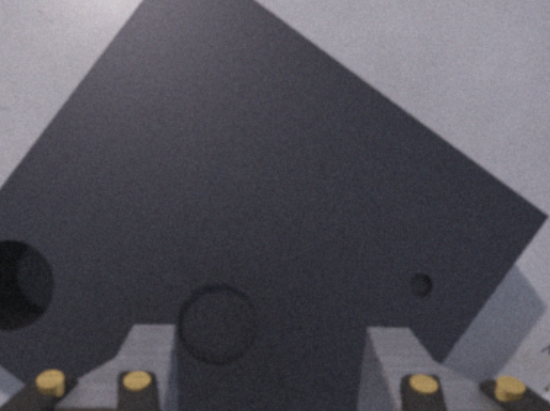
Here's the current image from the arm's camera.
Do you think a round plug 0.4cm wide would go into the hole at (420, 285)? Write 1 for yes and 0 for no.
1
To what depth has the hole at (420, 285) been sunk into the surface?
0.4cm
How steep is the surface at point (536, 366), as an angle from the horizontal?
90°
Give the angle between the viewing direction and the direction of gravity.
5°
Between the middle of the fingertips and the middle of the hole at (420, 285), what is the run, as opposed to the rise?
5.3cm
